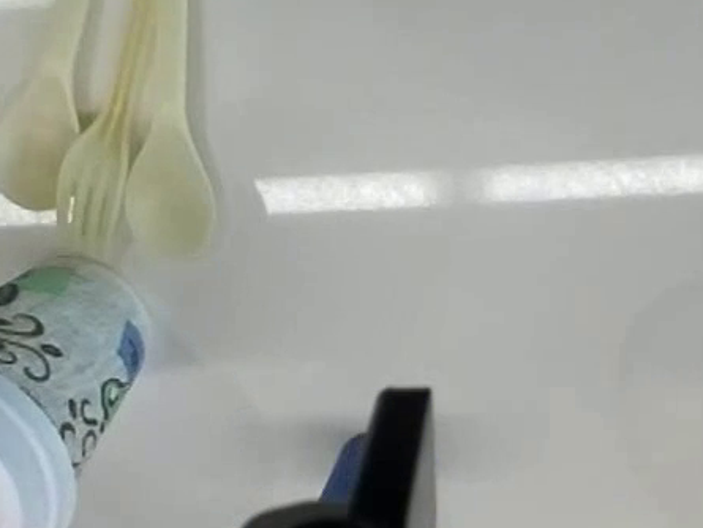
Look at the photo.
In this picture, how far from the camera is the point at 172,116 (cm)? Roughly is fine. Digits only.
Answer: 46
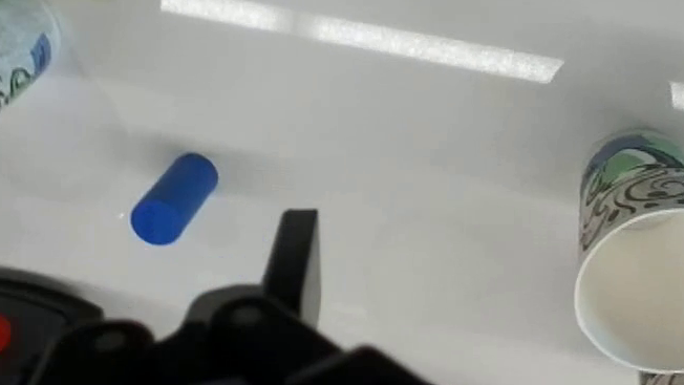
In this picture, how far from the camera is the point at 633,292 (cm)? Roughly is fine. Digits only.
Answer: 36
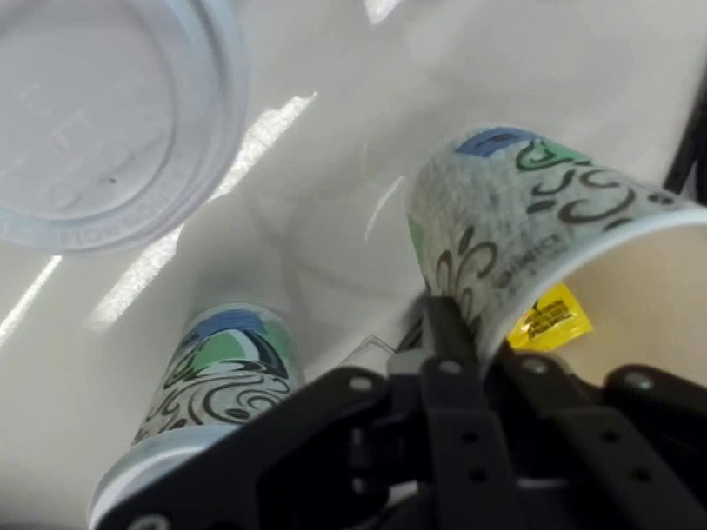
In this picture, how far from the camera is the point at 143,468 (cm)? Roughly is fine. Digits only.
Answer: 21
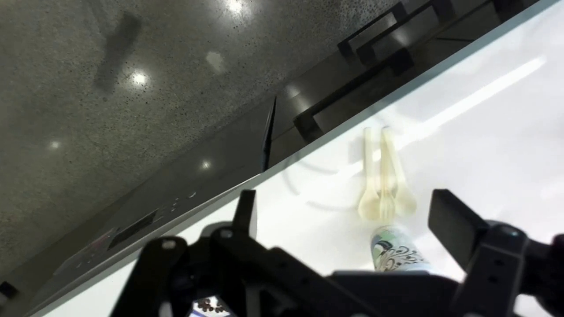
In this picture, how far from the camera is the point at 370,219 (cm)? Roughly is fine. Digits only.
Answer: 50
